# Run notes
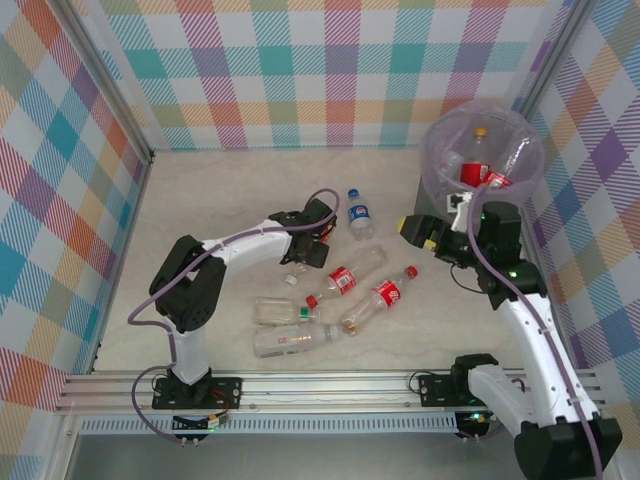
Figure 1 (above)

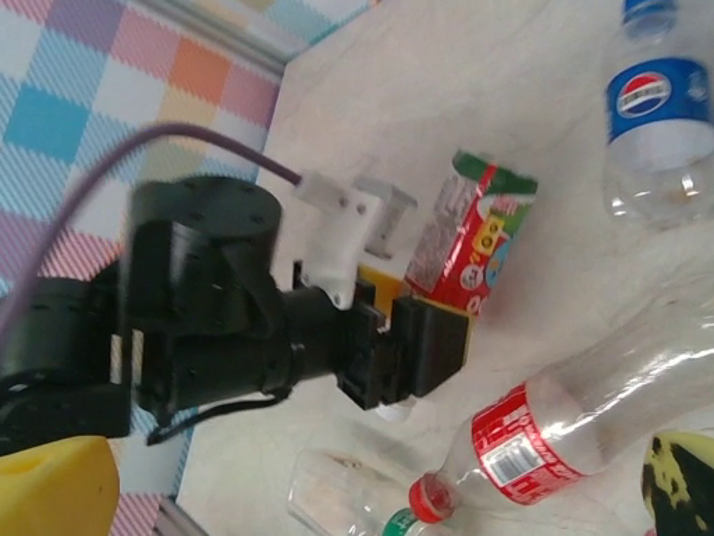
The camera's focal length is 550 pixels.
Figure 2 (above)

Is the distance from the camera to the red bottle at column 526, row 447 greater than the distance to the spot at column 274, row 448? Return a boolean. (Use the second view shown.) false
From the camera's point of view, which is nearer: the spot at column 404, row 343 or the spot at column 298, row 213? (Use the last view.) the spot at column 404, row 343
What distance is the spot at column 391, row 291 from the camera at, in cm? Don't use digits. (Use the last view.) thirty-nine centimetres
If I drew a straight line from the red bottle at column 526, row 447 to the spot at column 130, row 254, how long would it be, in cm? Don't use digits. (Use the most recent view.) twenty-three centimetres
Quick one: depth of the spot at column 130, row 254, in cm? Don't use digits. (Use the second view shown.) twenty-four centimetres
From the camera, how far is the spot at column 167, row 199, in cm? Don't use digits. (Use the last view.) twenty-five centimetres
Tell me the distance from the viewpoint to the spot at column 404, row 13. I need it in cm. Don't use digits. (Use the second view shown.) sixty-five centimetres
